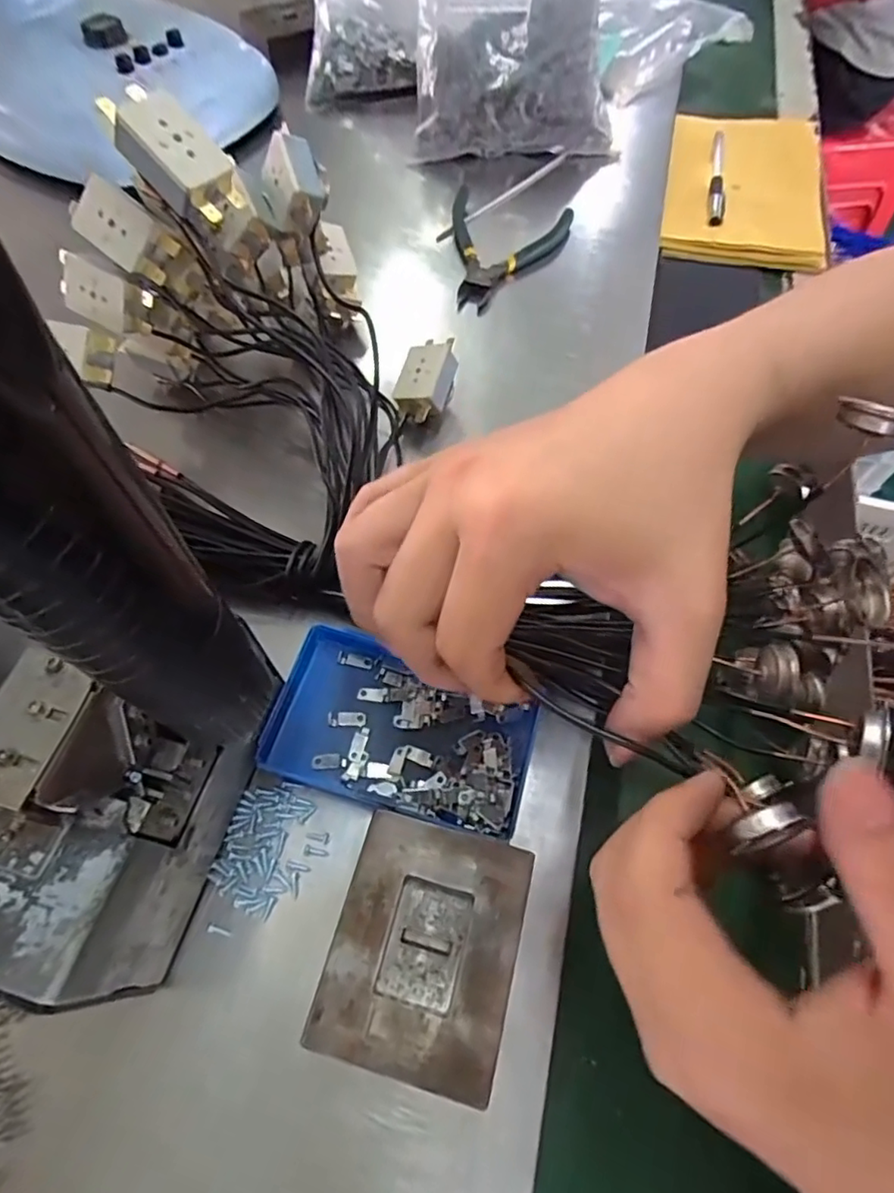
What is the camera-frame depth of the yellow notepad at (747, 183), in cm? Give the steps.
Edges: (664, 194), (825, 194)
Actual size parallel to the image plane ≈ 13.9 cm
Size in pixels = 825 − 664 = 161 px
Focal length ≈ 600 px
Depth = focal length × actual size / size in pixels = 600 × 13.9 / 161 = 51.8 cm
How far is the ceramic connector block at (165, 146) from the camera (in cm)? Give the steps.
Edges: (102, 98), (218, 222)
Actual size parallel to the image plane ≈ 6.9 cm
Size in pixels = √((218 − 102)² + (222 − 98)²) = 170 px
Depth = focal length × actual size / size in pixels = 600 × 6.9 / 170 = 24.4 cm
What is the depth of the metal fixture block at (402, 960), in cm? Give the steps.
Edges: (472, 835), (395, 1080)
Actual size parallel to the image plane ≈ 9.6 cm
Size in pixels = √((472 − 395)² + (1080 − 835)²) = 257 px
Depth = focal length × actual size / size in pixels = 600 × 9.6 / 257 = 22.4 cm
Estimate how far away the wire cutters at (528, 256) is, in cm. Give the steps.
Edges: (462, 184), (462, 309)
Actual size parallel to the image plane ≈ 9.1 cm
Size in pixels = 309 − 184 = 125 px
Depth = focal length × actual size / size in pixels = 600 × 9.1 / 125 = 43.7 cm
